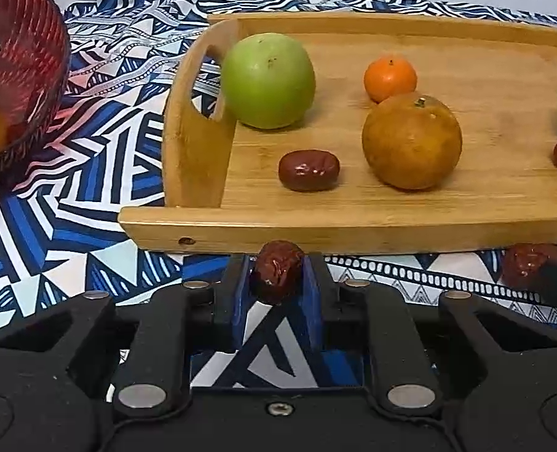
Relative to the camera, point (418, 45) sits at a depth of 360 millimeters.
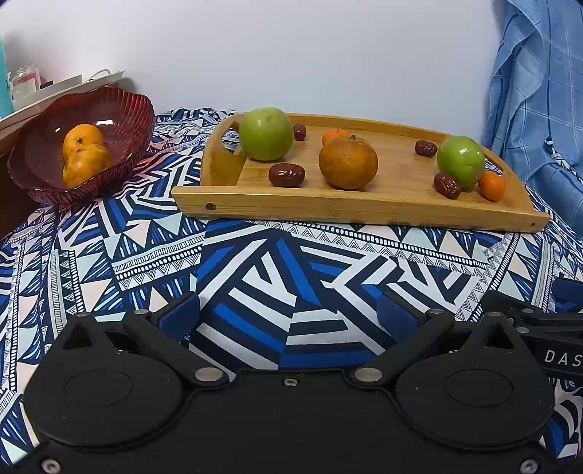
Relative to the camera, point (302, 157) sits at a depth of 297 millimeters.
